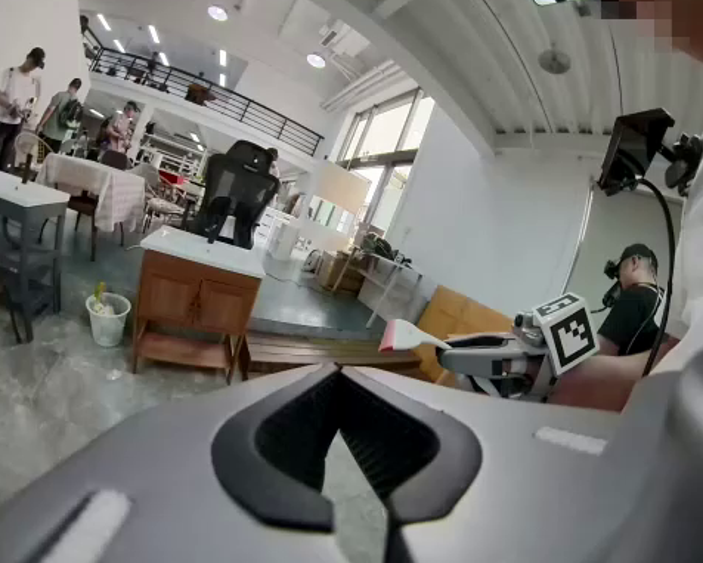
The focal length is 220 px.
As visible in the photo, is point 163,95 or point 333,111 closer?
point 163,95

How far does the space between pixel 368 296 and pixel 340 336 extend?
1.328 meters

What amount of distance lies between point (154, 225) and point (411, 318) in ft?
11.698

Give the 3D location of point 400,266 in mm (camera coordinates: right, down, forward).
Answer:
(539, -157, 2407)

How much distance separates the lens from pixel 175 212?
1588 millimetres

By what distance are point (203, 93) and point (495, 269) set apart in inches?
293.93

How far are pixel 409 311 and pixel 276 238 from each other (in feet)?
8.578

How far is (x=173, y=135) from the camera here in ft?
14.573

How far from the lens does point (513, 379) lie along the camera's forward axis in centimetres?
25.4

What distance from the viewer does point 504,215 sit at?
2142 millimetres

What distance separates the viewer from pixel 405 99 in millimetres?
4170

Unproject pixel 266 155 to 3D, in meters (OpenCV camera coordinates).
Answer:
(-0.581, -0.861, 1.329)

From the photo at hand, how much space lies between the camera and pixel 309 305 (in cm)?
240.2

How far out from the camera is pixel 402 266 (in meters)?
2.408

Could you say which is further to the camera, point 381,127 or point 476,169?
point 381,127

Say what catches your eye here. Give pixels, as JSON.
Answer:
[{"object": "squeegee", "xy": [406, 336]}]

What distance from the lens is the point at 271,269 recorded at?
303.0 cm

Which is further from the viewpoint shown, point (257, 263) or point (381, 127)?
point (381, 127)
